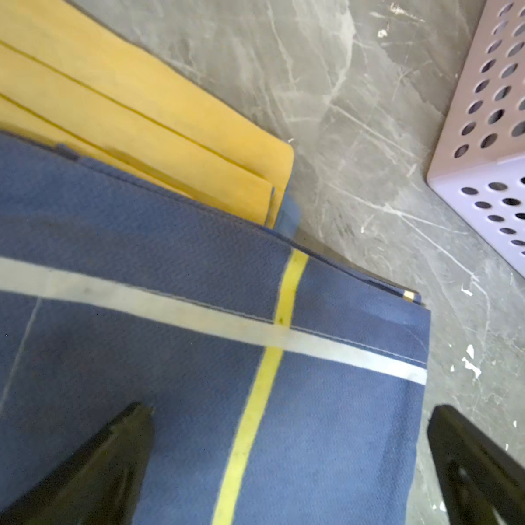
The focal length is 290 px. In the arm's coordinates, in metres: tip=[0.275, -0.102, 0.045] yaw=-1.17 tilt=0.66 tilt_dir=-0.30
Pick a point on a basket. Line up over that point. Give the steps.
Basket: pixel (524, 170)
Where the gripper would land: (260, 393)
Offset right in the picture ≈ 0.117 m
Offset up in the picture ≈ 0.087 m
Picture right, in the arm's axes = (cos(yaw), sin(yaw)) = (cos(-1.17), sin(-1.17)) = (0.390, -0.921)
Picture up, in the arm's axes = (-sin(yaw), cos(yaw)) = (0.921, 0.390)
Move = offset right * picture right + offset up * picture up = 0.117 * (0.390, -0.921) + 0.087 * (0.921, 0.390) = (0.126, -0.074) m
Goal = tip + move = (0.275, -0.102) + (0.126, -0.074) = (0.401, -0.176) m
Distance to move = sqrt(0.126^2 + (-0.074)^2) = 0.146 m
Lined up before the move (within 0.02 m)? 0.146 >= 0.02, so no
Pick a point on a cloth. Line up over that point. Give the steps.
Cloth: pixel (83, 294)
Where the gripper would land: (260, 393)
Offset right in the picture ≈ -0.057 m
Offset up in the picture ≈ 0.039 m
Picture right, in the arm's axes = (cos(yaw), sin(yaw)) = (cos(-1.17), sin(-1.17)) = (0.390, -0.921)
Picture up, in the arm's axes = (-sin(yaw), cos(yaw)) = (0.921, 0.390)
Move = offset right * picture right + offset up * picture up = -0.057 * (0.390, -0.921) + 0.039 * (0.921, 0.390) = (0.014, 0.068) m
Goal = tip + move = (0.275, -0.102) + (0.014, 0.068) = (0.289, -0.034) m
Distance to move = sqrt(0.014^2 + 0.068^2) = 0.069 m
Lined up before the move (within 0.02 m)? 0.069 >= 0.02, so no
